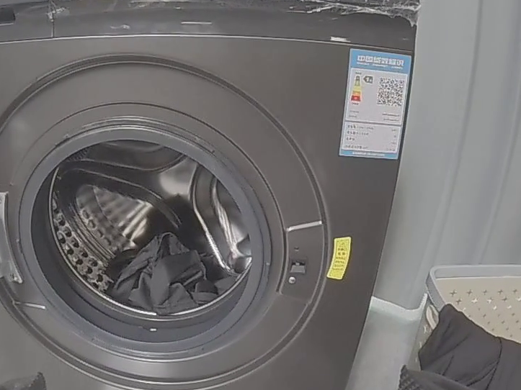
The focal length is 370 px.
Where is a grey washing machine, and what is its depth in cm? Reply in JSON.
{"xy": [140, 197], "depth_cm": 73.8}
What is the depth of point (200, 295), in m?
0.58
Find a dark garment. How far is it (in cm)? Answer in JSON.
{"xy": [164, 278], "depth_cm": 56.8}
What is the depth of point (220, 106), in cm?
38.4
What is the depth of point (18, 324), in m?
0.50
